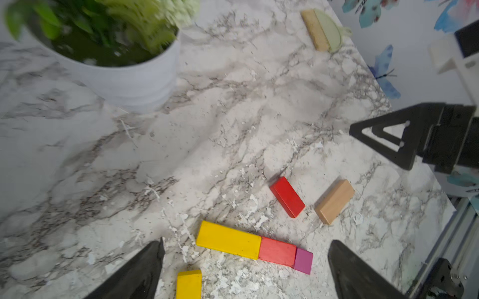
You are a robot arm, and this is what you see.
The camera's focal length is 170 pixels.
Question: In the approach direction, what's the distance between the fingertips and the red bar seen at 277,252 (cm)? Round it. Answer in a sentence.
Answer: To be level with the red bar seen at 277,252, the gripper must still advance 10 cm.

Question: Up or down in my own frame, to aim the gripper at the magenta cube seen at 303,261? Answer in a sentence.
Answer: In the gripper's own frame, the vertical direction toward the magenta cube seen at 303,261 is down.

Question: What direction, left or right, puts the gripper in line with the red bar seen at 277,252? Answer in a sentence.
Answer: In the photo, the red bar seen at 277,252 is found to the right of the gripper.

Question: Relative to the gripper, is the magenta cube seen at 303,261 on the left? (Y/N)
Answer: N.

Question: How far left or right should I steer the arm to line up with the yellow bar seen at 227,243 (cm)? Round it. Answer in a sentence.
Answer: To line the gripper up with the yellow bar seen at 227,243, it needs to move 2 cm to the left.

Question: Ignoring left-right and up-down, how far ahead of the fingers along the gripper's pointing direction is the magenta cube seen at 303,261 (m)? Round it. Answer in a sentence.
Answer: For the fingertips to be even with the magenta cube seen at 303,261, the arm must advance 0.10 m.

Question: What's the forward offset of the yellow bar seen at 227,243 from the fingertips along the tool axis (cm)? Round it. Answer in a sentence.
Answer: For the fingertips to be even with the yellow bar seen at 227,243, the arm must advance 9 cm.

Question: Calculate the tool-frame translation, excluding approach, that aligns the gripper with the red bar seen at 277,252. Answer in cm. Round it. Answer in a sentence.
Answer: To line the gripper up with the red bar seen at 277,252 in its own frame, it should move 5 cm to the right and 15 cm down.

